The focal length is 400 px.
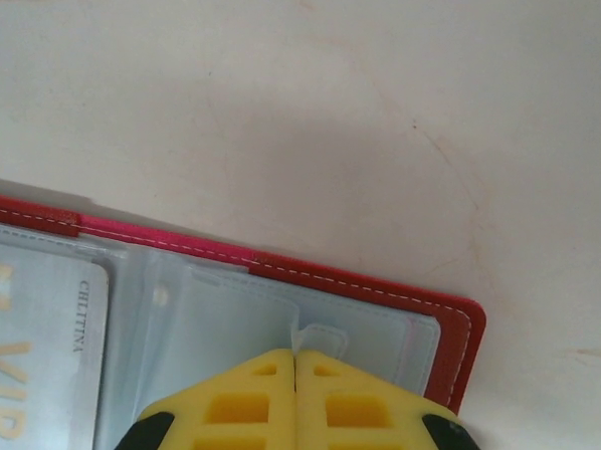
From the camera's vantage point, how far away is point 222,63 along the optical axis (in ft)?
0.301

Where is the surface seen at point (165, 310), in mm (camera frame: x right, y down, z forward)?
(-34, 22, 98)

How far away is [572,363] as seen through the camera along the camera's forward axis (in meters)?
0.099

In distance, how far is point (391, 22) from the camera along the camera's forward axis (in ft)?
0.293

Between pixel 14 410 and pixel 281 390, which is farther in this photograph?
pixel 14 410

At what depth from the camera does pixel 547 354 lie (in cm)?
9.9

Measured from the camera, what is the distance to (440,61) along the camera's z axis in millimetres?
90

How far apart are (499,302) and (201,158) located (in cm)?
8.1

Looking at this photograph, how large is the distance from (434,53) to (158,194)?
73mm

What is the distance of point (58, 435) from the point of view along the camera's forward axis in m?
0.101

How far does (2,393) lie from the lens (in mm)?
99

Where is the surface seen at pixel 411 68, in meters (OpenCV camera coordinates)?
(0.025, -0.036, 0.091)

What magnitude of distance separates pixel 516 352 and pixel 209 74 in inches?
3.99

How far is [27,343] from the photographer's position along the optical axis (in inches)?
3.84

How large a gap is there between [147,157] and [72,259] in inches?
1.23

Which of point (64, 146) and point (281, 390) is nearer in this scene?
point (281, 390)

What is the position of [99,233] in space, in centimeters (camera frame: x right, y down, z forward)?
(-5.0, 0.2, 9.7)

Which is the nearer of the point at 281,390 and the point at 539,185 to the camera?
the point at 281,390

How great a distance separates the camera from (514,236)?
95mm
